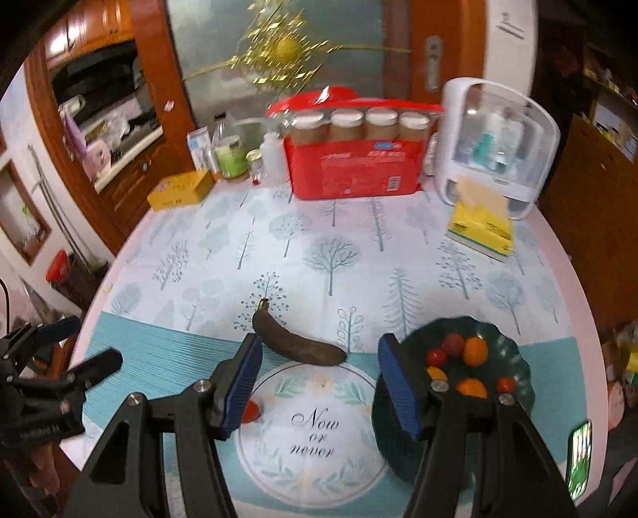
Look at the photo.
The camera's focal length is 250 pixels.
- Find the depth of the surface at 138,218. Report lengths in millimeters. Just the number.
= 1184
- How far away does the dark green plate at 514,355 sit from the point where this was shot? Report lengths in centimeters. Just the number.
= 25.0
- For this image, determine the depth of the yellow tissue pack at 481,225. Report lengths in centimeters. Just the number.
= 36.2
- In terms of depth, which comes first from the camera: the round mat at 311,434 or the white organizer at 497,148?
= round mat
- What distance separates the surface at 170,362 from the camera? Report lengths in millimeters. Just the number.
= 308
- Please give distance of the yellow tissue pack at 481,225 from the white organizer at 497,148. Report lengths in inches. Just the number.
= 8.1
